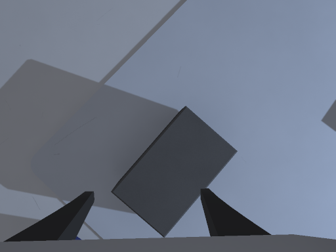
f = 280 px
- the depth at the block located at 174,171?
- Roughly 0.206 m.
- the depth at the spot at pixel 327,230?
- Roughly 0.259 m.
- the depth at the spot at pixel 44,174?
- Roughly 0.247 m.
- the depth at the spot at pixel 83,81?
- Roughly 0.253 m.
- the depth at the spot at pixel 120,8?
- Roughly 0.256 m.
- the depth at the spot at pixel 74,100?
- Roughly 0.252 m.
